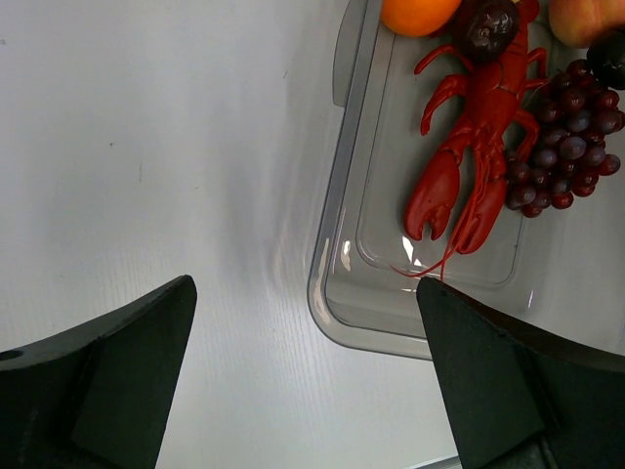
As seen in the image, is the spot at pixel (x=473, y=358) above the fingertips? No.
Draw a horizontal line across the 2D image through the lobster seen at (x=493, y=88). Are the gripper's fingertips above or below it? In the 2D image, the gripper's fingertips are below the lobster seen at (x=493, y=88).
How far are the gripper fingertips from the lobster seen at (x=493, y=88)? The lobster seen at (x=493, y=88) is 298 millimeters away.
